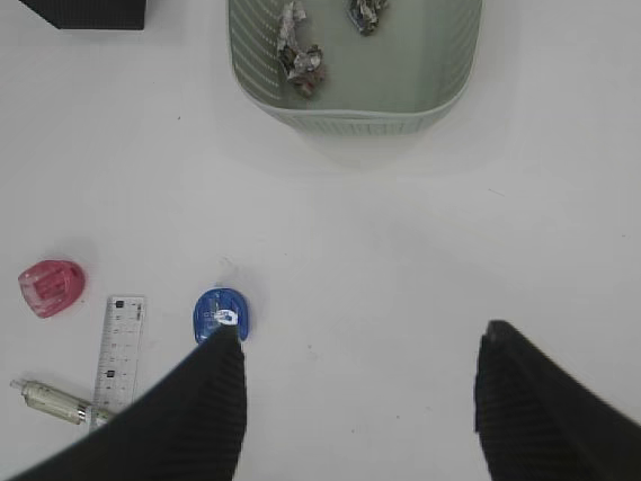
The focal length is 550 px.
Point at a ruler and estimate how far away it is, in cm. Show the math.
Location: (124, 312)
Edge pixels: (99, 361), (137, 366)
Span in pixels = √((137 - 99)² + (366 - 361)²) = 38 px
Real span ≈ 2.9 cm
Depth = focal length × real span / span in pixels = 550 × 2.9 / 38 = 42.0 cm
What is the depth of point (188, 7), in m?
0.439
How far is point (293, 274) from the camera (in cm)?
41.2
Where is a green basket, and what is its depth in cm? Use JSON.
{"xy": [397, 80], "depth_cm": 42.1}
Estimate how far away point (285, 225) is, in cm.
41.7
